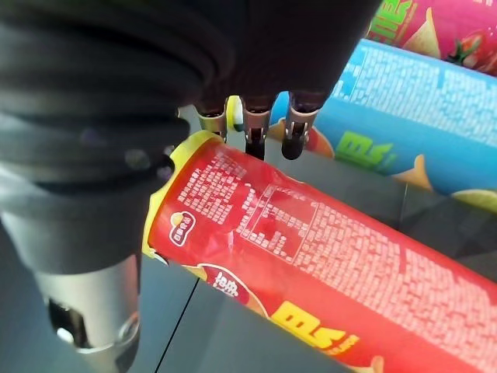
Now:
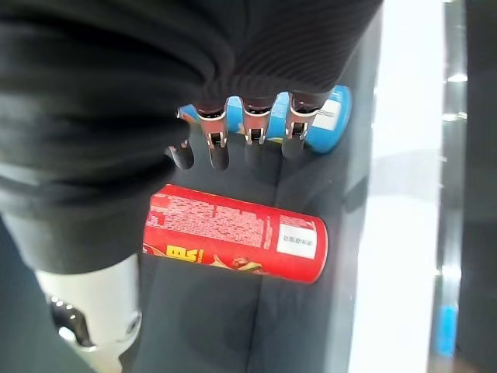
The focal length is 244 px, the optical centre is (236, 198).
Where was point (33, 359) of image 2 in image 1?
out of view
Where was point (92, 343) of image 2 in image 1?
on the gripper
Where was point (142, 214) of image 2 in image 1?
on the gripper
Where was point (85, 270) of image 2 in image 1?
on the gripper
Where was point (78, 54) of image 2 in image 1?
on the gripper
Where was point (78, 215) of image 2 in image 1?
on the gripper
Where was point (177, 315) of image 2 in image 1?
out of view
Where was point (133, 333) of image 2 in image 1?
on the gripper
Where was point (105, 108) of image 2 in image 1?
on the gripper
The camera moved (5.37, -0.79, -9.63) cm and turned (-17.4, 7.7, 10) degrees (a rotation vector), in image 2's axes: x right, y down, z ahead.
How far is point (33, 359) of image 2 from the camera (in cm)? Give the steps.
Same point in image 1: out of view, so can't triangulate
Estimated depth ≈ 34.9 cm
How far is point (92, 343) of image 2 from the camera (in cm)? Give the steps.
Same point in image 1: it moves with the camera, so can't triangulate
Estimated depth ≈ 6.7 cm
